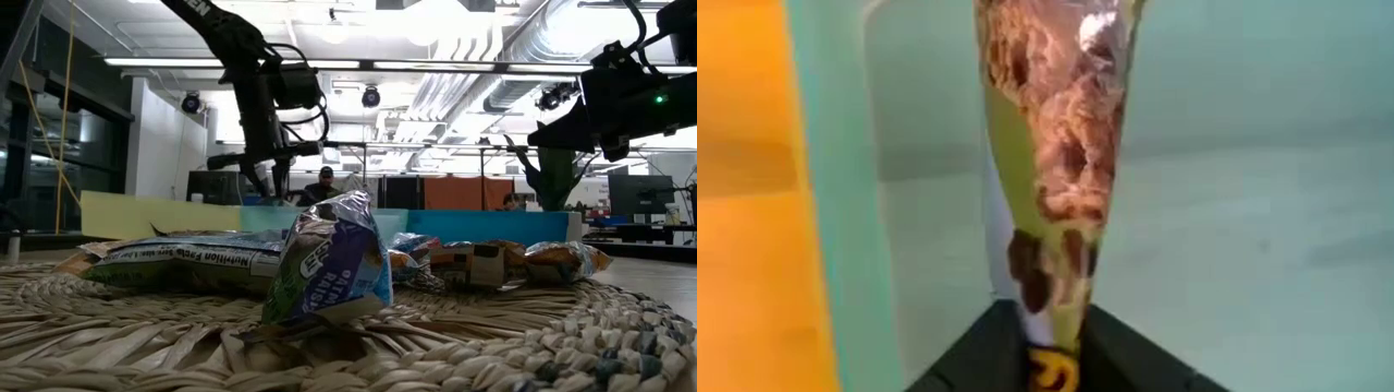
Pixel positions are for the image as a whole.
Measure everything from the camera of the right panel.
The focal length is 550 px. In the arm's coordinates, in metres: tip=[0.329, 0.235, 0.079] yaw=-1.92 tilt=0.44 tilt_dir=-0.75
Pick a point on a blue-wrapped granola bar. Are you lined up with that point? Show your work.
Blue-wrapped granola bar: pixel (1054, 130)
Going straight down, the gripper lands at: (991, 304)
Offset right in the image: about -0.008 m (measured in the arm's xy plane; from this camera angle, the point appears right of the landing spot)
Offset up in the image: about 0.033 m
Image right, in the arm's axes = (cos(yaw), sin(yaw)) = (cos(-1.92), sin(-1.92)) = (-0.342, -0.940)
Image up, in the arm's axes = (-sin(yaw), cos(yaw)) = (0.940, -0.342)
Move = offset right * image right + offset up * image up = -0.008 * (-0.342, -0.940) + 0.033 * (0.940, -0.342) = (0.034, -0.004) m
Target = tip + move = (0.329, 0.235) + (0.034, -0.004) = (0.363, 0.231) m
Distance to move = sqrt(0.034^2 + (-0.004)^2) = 0.034 m
Lined up (within 0.02 m)? 0.034 >= 0.02, so no
